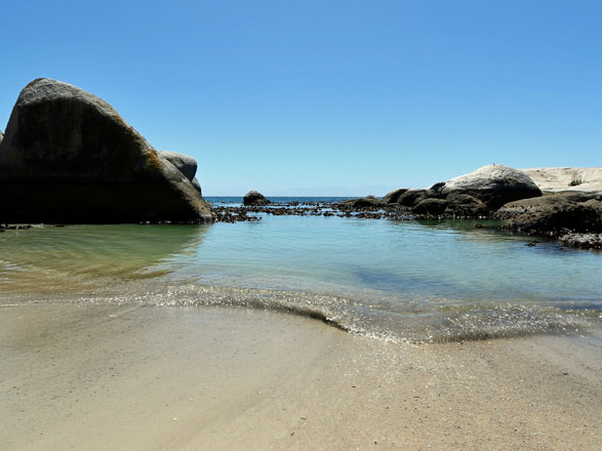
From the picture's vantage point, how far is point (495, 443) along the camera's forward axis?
7.01 feet

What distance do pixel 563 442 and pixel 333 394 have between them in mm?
1266

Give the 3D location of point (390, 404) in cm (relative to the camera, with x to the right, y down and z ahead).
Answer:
(55, 109, 256)

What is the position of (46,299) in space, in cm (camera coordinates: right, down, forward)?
(-305, 89, 505)

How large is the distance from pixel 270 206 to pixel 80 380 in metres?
37.8

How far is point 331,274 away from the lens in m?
7.05

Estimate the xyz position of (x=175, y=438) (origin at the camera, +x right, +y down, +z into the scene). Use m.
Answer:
(-0.64, 1.10, 2.19)

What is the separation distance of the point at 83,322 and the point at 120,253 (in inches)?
197

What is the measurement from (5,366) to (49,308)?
176 centimetres

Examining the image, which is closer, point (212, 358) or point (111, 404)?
point (111, 404)

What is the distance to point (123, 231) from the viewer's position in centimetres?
1429

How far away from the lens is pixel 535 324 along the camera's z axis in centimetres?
430

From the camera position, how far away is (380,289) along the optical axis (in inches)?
232

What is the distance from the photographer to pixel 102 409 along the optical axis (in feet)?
8.06

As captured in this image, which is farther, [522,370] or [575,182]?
[575,182]

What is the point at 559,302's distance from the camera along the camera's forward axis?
5204 mm

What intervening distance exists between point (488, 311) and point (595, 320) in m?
1.08

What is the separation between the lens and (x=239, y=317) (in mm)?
4492

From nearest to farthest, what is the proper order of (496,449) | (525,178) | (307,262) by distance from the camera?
(496,449)
(307,262)
(525,178)

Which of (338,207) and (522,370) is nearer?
(522,370)

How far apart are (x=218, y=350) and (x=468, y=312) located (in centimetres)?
284

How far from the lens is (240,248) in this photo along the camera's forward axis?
10.3 m

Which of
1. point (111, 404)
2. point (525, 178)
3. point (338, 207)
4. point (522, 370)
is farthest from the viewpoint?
point (338, 207)
